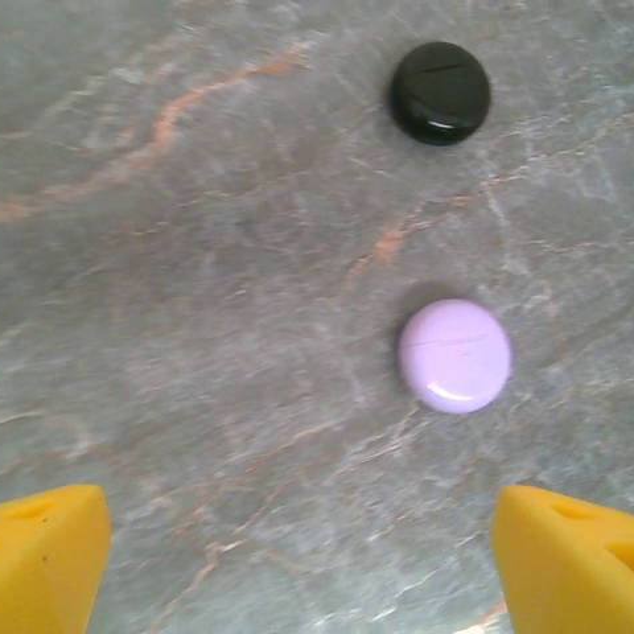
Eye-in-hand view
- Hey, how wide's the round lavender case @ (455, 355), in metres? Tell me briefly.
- Edge to edge, the round lavender case @ (455, 355) spans 0.050 m.
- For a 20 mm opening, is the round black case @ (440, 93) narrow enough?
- no
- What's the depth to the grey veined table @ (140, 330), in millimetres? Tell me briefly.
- Seen from the camera, the grey veined table @ (140, 330) lies at a depth of 215 mm.
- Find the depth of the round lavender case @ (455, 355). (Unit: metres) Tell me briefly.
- Seen from the camera, the round lavender case @ (455, 355) lies at a depth of 0.220 m.
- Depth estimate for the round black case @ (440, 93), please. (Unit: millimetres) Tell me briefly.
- In camera coordinates, the round black case @ (440, 93) has a depth of 238 mm.
